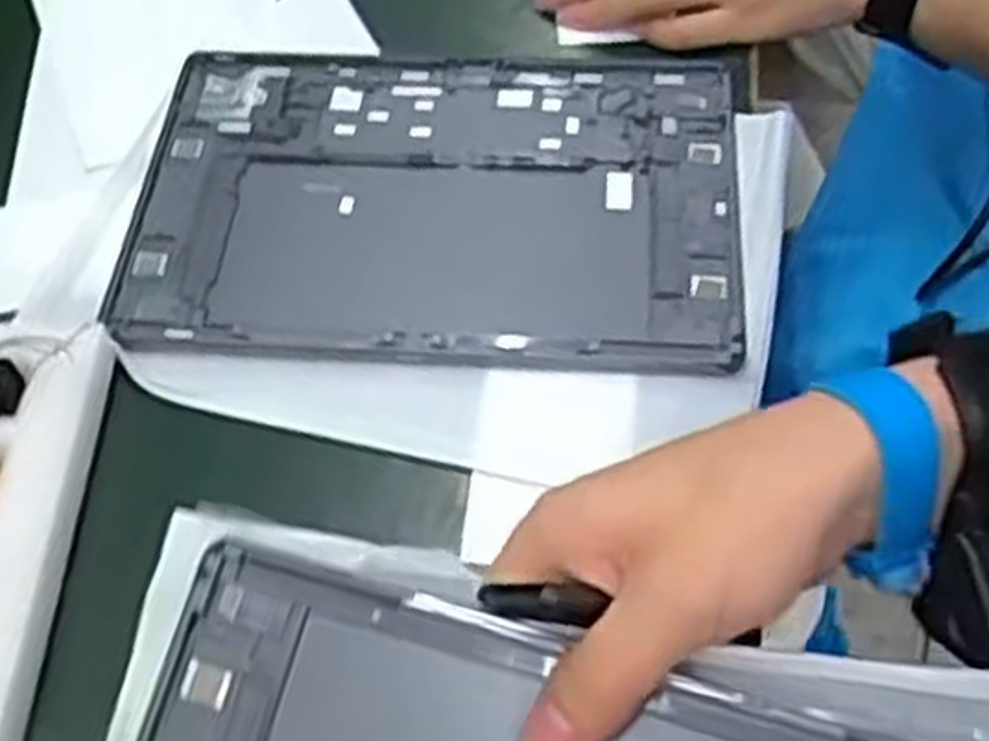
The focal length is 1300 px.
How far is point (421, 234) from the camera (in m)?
0.553
